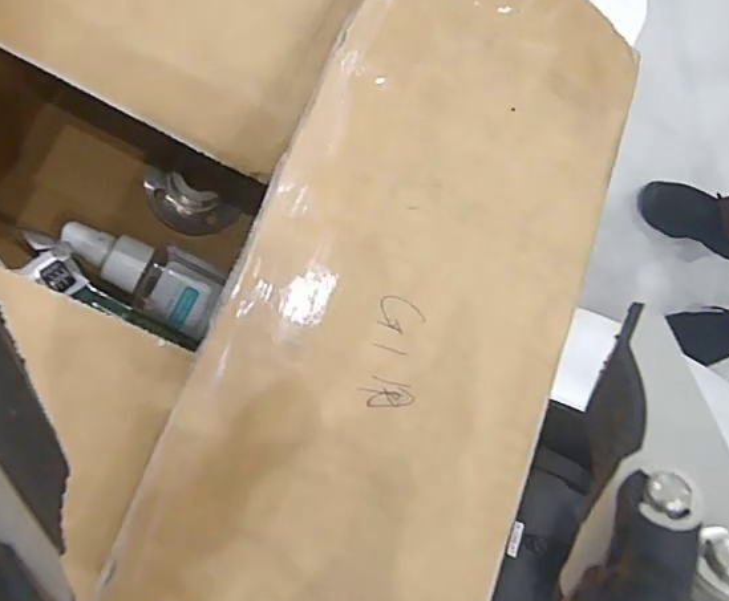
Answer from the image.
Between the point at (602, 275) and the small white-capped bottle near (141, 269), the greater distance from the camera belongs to the point at (602, 275).
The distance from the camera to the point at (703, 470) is 9 cm.
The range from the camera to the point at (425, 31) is 22 cm.
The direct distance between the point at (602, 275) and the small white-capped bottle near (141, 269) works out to 116 cm.
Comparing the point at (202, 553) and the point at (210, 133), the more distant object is the point at (210, 133).
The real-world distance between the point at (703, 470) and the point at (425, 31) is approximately 17 cm.
